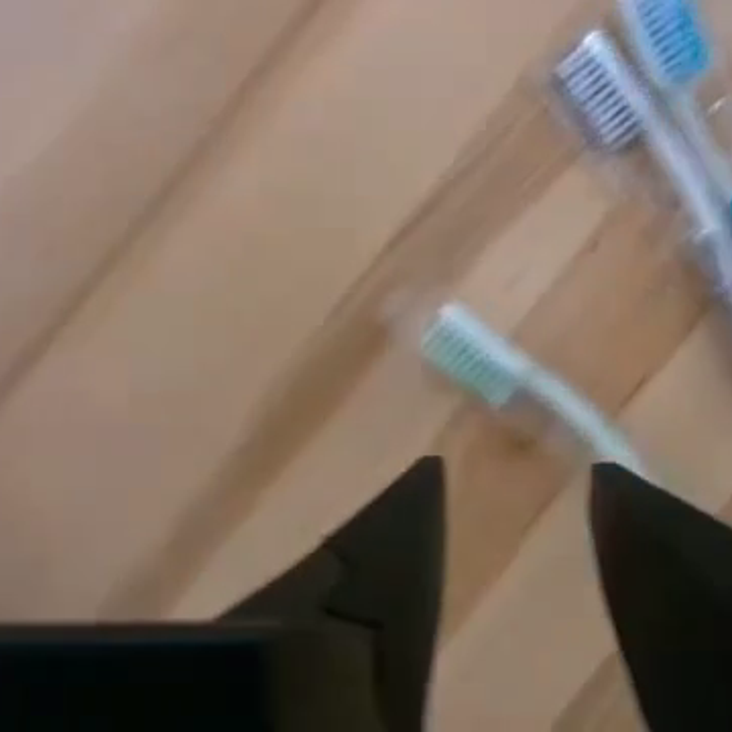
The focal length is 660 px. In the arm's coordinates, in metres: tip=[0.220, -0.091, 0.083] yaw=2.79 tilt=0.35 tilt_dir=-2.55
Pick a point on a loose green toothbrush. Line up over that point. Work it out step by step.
Loose green toothbrush: pixel (484, 371)
Going straight down, the gripper lands at: (422, 409)
Gap right in the image ≈ 0.021 m
Gap up in the image ≈ 0.012 m
Image right, in the arm's axes = (cos(yaw), sin(yaw)) = (cos(2.79), sin(2.79)) = (-0.939, 0.344)
Image up, in the arm's axes = (-sin(yaw), cos(yaw)) = (-0.344, -0.939)
Move = gap right * image right + gap up * image up = 0.021 * (-0.939, 0.344) + 0.012 * (-0.344, -0.939) = (-0.024, -0.004) m
Goal = tip + move = (0.220, -0.091) + (-0.024, -0.004) = (0.196, -0.095) m
Distance to move = sqrt((-0.024)^2 + (-0.004)^2) = 0.024 m
Lined up already (within 0.02 m)? 0.024 >= 0.02, so no
